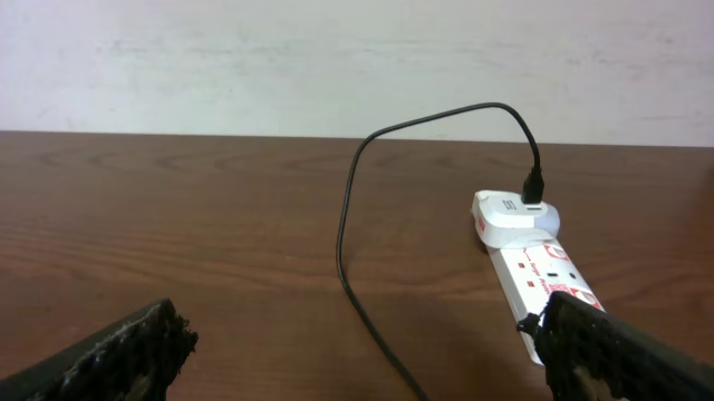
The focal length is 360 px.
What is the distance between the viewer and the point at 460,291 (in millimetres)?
316

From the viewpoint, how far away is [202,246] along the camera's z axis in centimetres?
37.4

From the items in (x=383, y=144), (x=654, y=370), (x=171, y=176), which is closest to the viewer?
(x=654, y=370)

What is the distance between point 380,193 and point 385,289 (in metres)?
0.159

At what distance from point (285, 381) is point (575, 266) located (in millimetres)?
282

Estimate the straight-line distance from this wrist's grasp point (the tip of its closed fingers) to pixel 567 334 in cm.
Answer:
5.2

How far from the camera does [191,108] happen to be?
0.611 m

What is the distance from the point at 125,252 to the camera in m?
0.370

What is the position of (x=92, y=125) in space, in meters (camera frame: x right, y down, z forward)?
(-0.467, -0.132, 0.641)

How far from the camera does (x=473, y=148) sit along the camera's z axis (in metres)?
0.556

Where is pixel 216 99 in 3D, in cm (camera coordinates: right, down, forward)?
(-22.7, -16.5, 59.9)

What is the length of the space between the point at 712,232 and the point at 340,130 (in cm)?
48.9

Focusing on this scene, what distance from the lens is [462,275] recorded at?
0.331 metres

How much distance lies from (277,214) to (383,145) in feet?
0.755

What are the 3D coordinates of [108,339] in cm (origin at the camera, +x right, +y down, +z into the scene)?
(-4.9, 2.8, 7.2)

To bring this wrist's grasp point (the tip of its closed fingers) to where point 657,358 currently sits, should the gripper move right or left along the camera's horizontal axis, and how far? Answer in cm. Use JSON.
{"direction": "right", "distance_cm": 5.2}

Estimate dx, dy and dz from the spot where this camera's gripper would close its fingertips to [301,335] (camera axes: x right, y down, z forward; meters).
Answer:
(-0.040, 0.072, 0.186)

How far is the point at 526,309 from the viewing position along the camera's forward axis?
275 mm

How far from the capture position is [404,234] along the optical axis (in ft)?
1.258

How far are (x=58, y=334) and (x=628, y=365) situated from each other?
0.369 meters

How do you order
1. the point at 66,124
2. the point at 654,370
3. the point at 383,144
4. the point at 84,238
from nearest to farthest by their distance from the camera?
the point at 654,370, the point at 84,238, the point at 383,144, the point at 66,124

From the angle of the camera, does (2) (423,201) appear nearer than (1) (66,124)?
Yes

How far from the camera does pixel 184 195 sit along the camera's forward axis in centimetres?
46.0

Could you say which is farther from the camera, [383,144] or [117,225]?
[383,144]

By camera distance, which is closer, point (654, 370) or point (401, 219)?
point (654, 370)

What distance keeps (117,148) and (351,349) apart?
1.770 feet

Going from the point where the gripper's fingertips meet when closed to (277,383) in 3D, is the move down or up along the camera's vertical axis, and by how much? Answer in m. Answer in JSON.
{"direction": "down", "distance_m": 0.093}
